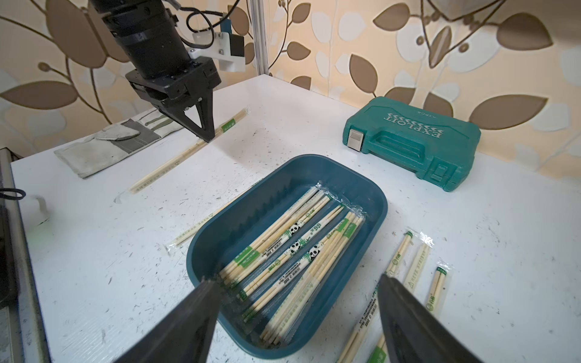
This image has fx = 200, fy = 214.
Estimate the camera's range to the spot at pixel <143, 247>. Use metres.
0.300
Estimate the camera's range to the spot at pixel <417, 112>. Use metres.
0.492
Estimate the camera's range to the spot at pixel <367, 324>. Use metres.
0.233
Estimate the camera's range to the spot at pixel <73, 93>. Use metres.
0.476
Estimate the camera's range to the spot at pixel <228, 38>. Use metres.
0.280
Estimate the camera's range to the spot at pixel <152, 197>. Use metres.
0.367
